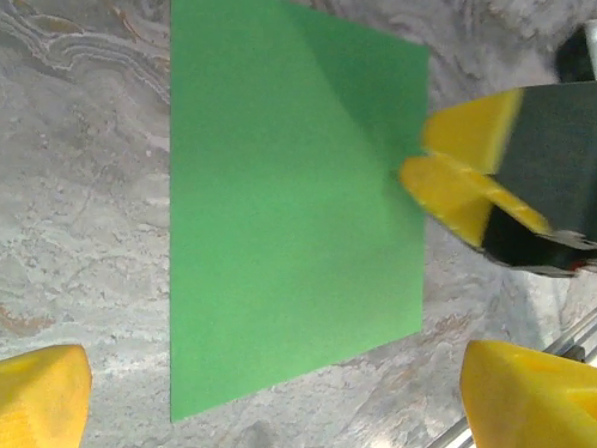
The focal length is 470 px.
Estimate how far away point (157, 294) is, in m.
0.198
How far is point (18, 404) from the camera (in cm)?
6.9
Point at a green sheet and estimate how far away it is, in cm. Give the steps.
Location: (299, 102)
Edges: (297, 376), (299, 7)
Span in the image = √((299 - 297)² + (376 - 7)²) = 369 px
True span ≈ 19.6 cm
Depth = focal length × true span / span in the image = 470 × 19.6 / 369 = 25.0 cm
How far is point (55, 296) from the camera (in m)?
0.172
